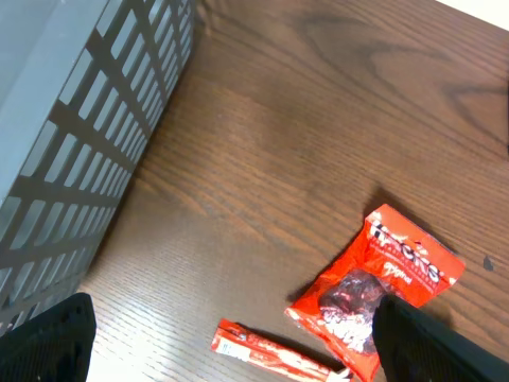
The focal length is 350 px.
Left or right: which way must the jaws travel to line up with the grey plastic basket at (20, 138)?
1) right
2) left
2
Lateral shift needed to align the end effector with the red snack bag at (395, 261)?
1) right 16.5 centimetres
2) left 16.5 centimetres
1
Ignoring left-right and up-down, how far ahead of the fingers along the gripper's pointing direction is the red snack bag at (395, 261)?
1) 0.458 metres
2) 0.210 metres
2
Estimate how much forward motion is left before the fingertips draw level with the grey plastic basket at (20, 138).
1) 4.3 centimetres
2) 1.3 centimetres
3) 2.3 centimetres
1
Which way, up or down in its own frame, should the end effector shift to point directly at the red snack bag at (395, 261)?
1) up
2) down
2
